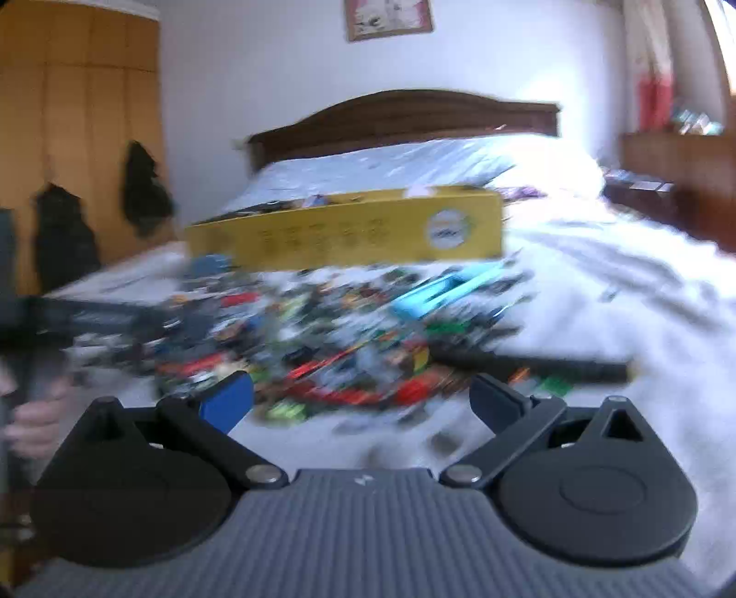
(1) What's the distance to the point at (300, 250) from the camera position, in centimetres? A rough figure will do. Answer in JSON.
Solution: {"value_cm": 49}
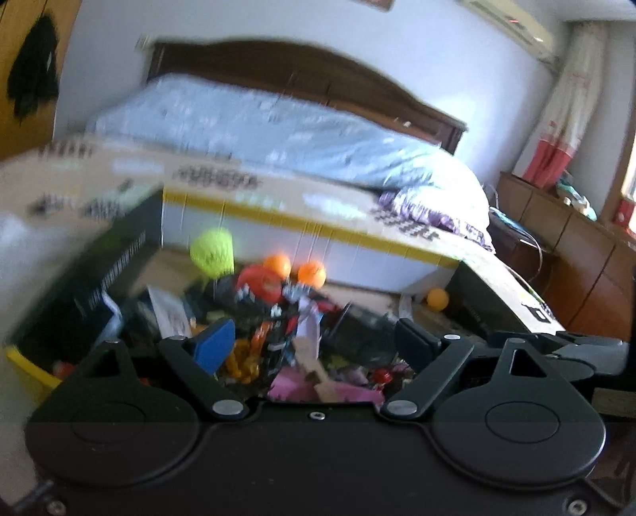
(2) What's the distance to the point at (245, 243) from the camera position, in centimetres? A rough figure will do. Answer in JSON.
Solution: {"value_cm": 41}
